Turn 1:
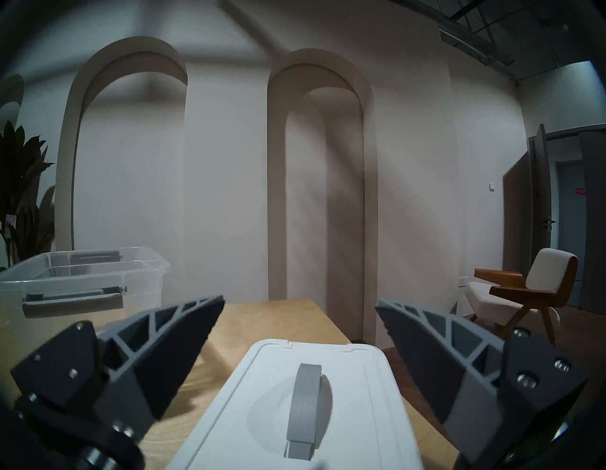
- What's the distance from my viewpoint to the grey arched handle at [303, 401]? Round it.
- about 0.20 meters
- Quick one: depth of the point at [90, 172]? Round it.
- about 1.28 meters
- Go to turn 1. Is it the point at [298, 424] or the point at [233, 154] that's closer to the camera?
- the point at [298, 424]
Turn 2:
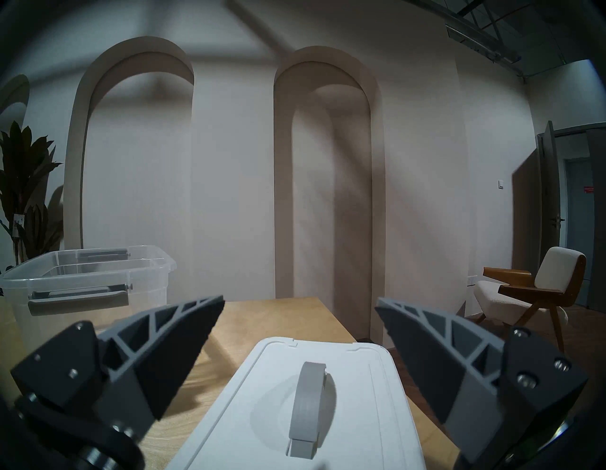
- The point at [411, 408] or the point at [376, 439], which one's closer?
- the point at [376, 439]
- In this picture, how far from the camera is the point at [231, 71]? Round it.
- about 1.32 meters
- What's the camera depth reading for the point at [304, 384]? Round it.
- about 0.22 meters
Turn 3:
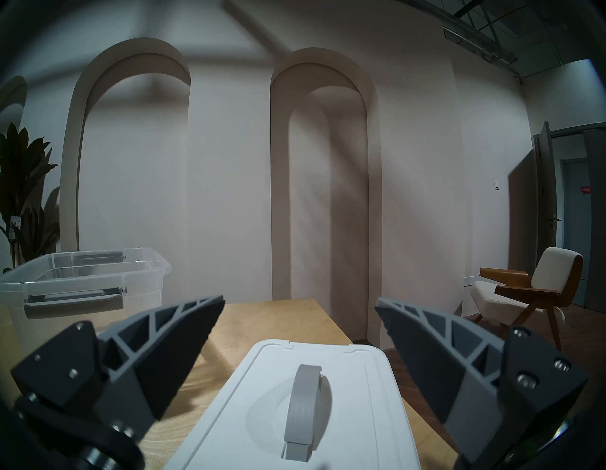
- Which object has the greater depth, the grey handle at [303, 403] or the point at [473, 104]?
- the point at [473, 104]
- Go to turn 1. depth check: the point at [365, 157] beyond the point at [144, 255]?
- yes
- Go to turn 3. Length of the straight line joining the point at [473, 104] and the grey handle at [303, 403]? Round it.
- about 3.04 meters
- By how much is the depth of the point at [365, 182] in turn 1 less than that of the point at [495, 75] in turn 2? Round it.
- 0.37 meters
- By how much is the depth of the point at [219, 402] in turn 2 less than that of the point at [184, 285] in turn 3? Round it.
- 1.24 meters
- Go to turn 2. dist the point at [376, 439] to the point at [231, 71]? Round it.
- about 1.73 meters
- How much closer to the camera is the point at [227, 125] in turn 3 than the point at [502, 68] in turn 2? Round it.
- 0.85 meters
